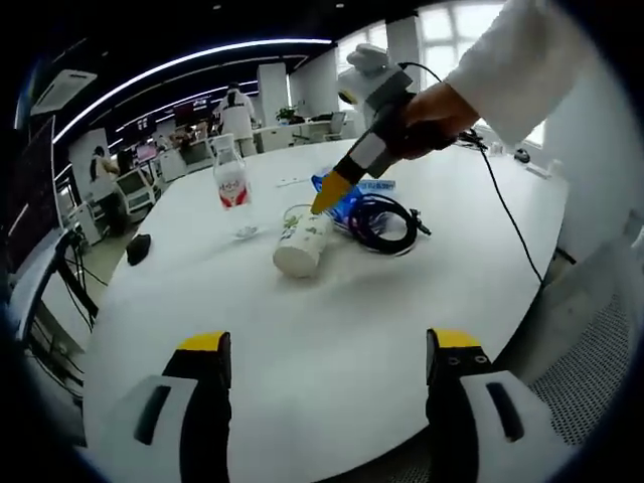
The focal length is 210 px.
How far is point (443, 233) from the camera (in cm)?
32.1
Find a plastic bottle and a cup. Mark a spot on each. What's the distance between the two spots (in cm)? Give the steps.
Plastic bottle: pixel (228, 168), depth ~ 28.1 cm
Cup: pixel (305, 230), depth ~ 25.2 cm
Gap in the image plane ~ 15.5 cm
Depth gap = 28.1 - 25.2 = 2.9 cm
Distance = sqrt(gap in the image plane**2 + depth gap**2) = sqrt(15.5**2 + 2.9**2) = 15.8 cm
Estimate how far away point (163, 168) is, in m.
3.79
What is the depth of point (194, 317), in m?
0.21
